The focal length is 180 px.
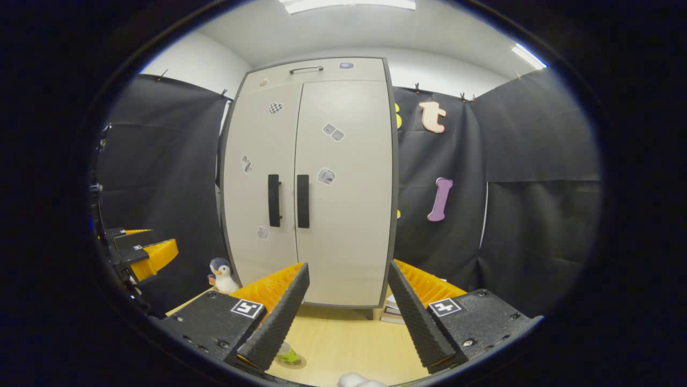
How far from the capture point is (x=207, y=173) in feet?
2.852

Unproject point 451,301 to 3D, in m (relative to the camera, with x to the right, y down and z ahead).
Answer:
(0.059, 0.064, 0.063)

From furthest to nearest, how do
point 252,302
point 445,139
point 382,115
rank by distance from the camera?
point 445,139 → point 382,115 → point 252,302

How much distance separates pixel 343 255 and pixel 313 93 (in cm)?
52.4

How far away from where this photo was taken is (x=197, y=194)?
2.641 ft

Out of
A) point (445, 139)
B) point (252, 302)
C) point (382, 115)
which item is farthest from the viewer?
point (445, 139)

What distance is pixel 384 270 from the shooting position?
0.442m

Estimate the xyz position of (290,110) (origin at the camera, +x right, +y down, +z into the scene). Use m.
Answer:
(-0.152, -0.279, 0.411)

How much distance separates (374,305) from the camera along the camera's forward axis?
0.459m

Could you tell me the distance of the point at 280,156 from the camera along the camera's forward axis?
1.395ft

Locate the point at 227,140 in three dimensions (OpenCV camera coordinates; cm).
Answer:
(-37.6, -21.2, 43.3)

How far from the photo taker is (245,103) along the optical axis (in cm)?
42.3

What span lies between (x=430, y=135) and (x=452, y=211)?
559mm

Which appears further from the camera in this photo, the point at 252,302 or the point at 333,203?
the point at 333,203

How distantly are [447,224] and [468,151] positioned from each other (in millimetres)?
568

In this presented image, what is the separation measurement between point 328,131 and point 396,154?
0.187 metres

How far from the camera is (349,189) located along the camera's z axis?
0.421 m

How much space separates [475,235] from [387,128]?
1.038 meters

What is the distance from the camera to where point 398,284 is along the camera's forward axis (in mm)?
111

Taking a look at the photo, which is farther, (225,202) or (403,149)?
(403,149)

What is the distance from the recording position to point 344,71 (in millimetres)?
394

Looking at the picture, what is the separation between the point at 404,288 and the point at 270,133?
49.2cm

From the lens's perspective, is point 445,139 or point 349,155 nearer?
point 349,155
